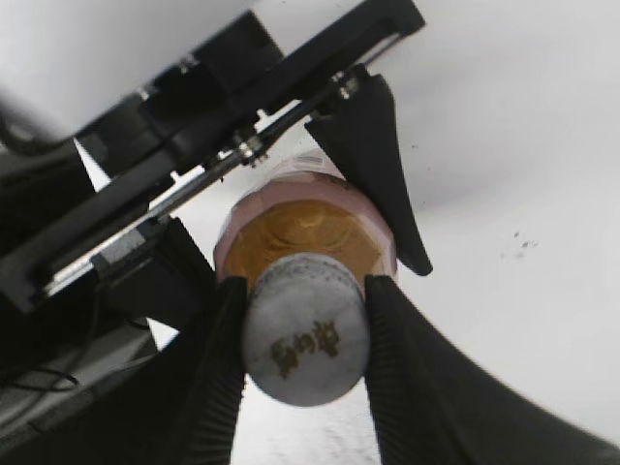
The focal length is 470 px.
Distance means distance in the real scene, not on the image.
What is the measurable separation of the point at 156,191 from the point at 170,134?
33mm

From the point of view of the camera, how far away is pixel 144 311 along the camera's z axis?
0.455 ft

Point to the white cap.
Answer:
(305, 329)

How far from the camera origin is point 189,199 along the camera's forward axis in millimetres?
155

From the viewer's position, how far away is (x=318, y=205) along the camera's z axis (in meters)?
0.139

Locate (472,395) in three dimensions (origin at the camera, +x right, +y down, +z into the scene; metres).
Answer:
(0.024, 0.027, 0.071)

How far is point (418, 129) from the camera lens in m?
0.307

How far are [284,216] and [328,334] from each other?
4.6 centimetres

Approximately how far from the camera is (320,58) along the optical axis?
0.140m

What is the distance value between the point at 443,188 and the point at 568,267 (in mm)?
101

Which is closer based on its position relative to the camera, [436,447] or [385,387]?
[436,447]

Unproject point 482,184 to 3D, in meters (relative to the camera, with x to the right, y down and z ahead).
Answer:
(0.112, -0.020, 0.313)

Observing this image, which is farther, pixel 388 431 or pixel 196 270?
pixel 196 270

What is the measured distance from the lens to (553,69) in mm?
301

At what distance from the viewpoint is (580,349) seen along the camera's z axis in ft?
1.089

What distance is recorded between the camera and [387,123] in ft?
0.477
